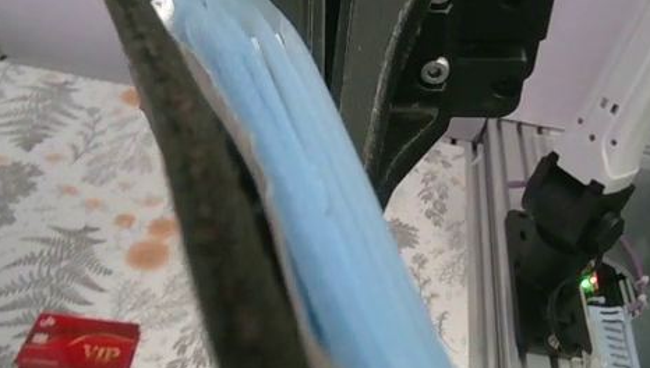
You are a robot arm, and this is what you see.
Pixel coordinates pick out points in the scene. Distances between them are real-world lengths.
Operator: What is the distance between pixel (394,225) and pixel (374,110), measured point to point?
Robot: ~56.8 cm
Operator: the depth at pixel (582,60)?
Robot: 79.7 cm or so.
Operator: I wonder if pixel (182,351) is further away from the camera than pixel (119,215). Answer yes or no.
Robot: no
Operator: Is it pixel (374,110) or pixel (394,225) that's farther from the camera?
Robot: Pixel (394,225) is the farther one.
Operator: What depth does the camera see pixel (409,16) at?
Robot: Its depth is about 11.2 cm.
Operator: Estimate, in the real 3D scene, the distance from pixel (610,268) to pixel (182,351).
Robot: Around 44.7 cm.
